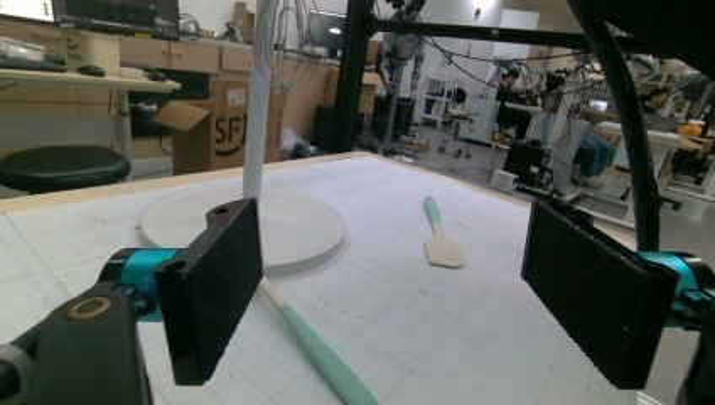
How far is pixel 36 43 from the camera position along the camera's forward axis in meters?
1.63

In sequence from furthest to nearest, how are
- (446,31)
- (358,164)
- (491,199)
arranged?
(446,31), (358,164), (491,199)

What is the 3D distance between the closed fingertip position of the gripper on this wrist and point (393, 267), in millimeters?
257

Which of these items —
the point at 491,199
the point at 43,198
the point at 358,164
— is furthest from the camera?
the point at 358,164

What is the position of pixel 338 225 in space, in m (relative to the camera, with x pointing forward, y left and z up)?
(0.407, 0.022, -0.026)

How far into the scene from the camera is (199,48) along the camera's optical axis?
8.406 ft

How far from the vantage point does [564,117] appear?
126.51 inches

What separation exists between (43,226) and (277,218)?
214 mm

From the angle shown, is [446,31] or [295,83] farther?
[295,83]

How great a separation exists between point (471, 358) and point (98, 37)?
177.9 centimetres

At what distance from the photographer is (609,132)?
3.42 m

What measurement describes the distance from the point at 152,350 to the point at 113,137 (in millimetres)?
1960

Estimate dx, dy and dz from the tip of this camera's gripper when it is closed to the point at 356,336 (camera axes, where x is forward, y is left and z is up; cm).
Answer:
(14.9, 1.0, -8.9)

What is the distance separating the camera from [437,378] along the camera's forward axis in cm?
23.6

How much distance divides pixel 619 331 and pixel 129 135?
2.14 m

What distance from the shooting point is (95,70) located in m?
1.38

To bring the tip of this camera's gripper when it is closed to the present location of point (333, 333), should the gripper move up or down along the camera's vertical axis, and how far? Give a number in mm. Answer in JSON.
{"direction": "down", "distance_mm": 86}

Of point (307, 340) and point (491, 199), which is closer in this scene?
point (307, 340)

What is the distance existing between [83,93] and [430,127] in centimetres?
371.7

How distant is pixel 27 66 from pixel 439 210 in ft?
5.14

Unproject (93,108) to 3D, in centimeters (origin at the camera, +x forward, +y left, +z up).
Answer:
(188.4, 137.1, 48.4)

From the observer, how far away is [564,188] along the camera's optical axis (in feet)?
10.64

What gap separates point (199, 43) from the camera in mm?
2553

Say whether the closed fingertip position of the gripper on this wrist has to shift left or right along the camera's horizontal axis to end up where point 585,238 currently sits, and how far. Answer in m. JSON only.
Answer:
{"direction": "right", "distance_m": 0.040}

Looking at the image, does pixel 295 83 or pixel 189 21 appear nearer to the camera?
pixel 189 21

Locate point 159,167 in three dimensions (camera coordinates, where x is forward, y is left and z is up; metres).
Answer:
(2.441, 1.329, 0.229)

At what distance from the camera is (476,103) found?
14.040 feet
